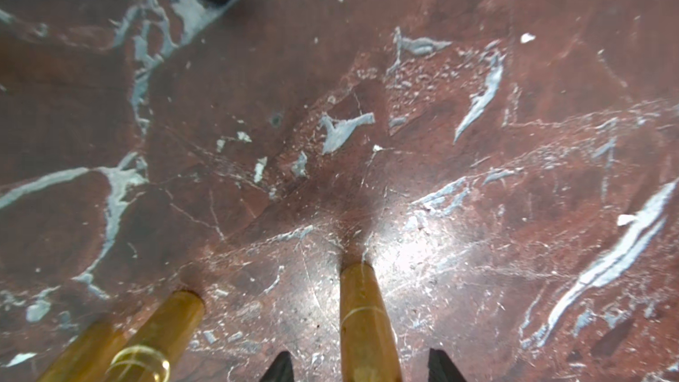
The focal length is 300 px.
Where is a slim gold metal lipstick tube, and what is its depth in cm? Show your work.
Position in the image: (369, 345)
Edge pixels: (341, 360), (398, 355)
Apparent span = √((398 - 341)² + (360 - 355)²) = 57 px
Actual span ≈ 1.9 cm
Distance = focal length · actual span / apparent span = 300 · 1.9 / 57 = 10.0 cm
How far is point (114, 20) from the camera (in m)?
0.109
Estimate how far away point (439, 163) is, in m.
0.134
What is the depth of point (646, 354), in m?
0.176
